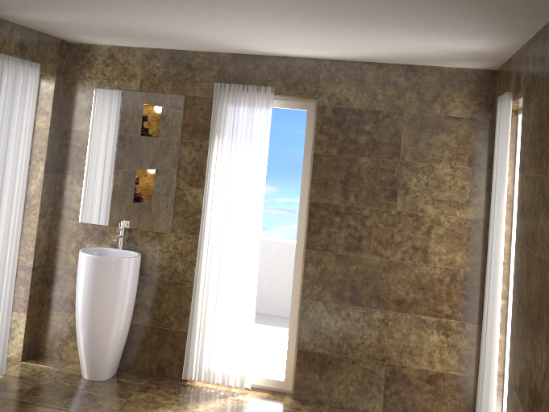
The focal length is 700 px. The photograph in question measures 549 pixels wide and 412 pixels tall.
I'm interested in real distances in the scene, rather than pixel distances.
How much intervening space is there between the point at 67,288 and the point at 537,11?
13.6 feet

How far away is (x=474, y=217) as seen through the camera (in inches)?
200

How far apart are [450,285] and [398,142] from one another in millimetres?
1056

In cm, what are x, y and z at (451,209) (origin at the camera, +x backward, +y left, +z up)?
(-512, -126, -1)

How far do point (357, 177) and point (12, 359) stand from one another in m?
2.97

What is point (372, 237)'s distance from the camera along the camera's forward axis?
5.23m

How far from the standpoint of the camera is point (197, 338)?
5464 millimetres

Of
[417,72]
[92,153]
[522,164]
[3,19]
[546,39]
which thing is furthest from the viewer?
[92,153]

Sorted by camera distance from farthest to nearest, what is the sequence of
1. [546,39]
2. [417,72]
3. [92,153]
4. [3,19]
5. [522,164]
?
[92,153]
[417,72]
[3,19]
[522,164]
[546,39]

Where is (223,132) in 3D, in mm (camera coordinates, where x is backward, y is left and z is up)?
(-5331, 390, 561)

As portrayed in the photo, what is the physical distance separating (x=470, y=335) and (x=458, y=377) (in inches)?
12.0

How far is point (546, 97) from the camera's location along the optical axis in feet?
10.5

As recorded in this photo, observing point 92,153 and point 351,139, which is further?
point 92,153

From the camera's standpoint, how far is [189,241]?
5.47m

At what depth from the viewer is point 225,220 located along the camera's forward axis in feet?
17.7

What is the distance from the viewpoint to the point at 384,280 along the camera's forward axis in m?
5.23

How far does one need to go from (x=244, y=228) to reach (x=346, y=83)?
134 centimetres

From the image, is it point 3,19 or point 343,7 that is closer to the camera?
point 343,7

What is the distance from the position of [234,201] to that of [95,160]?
1189 millimetres

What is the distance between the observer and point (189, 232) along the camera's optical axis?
5.47 m

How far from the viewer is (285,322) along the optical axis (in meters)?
7.73

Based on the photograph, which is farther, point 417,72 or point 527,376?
point 417,72

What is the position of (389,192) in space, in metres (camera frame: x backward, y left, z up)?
(-5.18, -0.84, 0.11)
